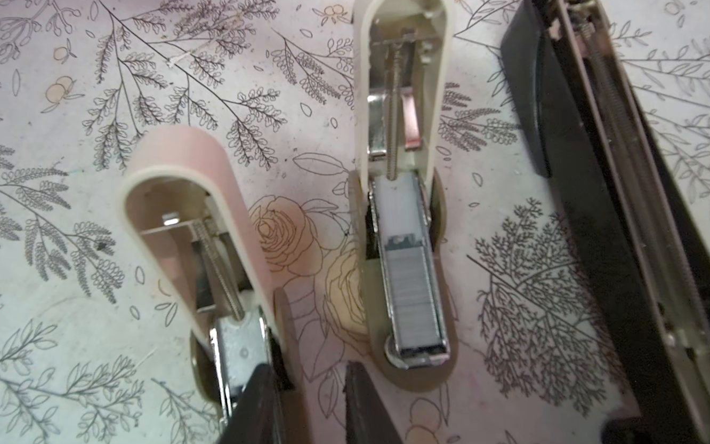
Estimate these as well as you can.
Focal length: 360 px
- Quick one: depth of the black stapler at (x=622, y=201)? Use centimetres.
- 11.5 centimetres
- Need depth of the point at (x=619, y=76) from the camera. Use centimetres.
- 12.2 centimetres
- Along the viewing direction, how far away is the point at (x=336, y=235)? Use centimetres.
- 13.5 centimetres
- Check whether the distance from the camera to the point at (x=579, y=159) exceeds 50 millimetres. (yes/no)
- Yes
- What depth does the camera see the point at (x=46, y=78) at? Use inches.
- 5.6 inches
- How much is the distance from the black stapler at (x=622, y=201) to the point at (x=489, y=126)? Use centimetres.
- 5.1 centimetres
